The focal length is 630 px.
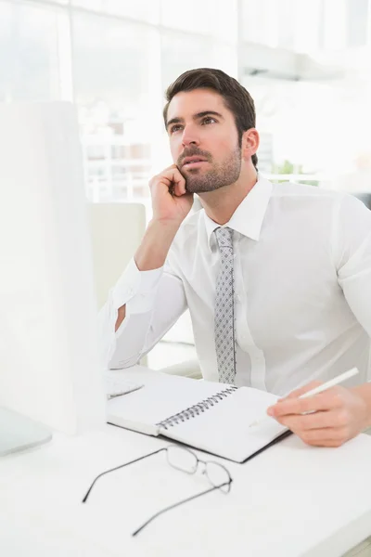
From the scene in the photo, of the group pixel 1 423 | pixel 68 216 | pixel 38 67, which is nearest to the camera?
pixel 68 216

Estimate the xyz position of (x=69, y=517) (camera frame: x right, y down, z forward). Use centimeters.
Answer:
(-13, 27, 70)

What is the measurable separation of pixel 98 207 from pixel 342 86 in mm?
6574

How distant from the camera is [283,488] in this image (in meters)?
0.74

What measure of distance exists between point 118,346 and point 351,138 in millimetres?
6851

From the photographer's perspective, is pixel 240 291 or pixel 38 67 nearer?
pixel 240 291

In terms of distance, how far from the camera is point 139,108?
6.12m

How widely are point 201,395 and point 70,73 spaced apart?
477cm

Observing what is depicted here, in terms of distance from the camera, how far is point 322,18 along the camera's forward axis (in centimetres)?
764

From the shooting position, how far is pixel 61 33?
17.2ft

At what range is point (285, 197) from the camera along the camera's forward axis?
159cm

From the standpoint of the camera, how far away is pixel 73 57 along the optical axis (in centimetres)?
532

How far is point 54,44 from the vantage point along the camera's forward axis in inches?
205

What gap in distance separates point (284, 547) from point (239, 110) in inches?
51.0

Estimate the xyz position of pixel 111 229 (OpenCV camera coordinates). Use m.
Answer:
(-0.22, -0.14, 1.85)

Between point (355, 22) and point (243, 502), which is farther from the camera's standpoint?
point (355, 22)

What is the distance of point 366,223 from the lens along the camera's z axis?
1.46 m

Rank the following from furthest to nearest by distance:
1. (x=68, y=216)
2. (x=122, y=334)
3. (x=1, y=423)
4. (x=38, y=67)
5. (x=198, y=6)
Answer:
(x=198, y=6) → (x=38, y=67) → (x=122, y=334) → (x=1, y=423) → (x=68, y=216)

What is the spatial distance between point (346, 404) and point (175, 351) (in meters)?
3.34

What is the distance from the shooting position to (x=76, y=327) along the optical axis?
0.65 metres

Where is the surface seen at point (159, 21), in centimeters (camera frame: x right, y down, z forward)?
(-25, -247, 606)

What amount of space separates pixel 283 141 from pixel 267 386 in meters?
6.51

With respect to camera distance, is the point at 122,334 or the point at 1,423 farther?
the point at 122,334
